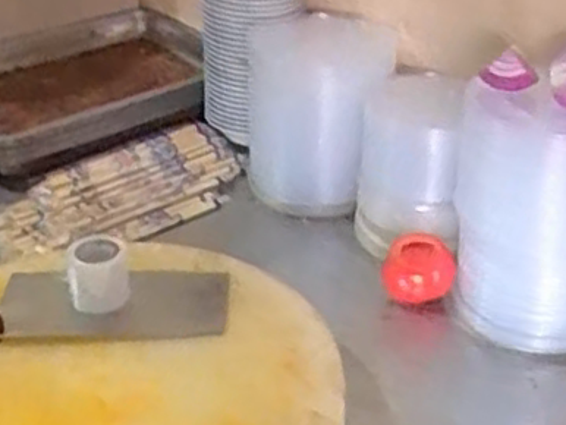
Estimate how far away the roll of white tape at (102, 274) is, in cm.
81.8
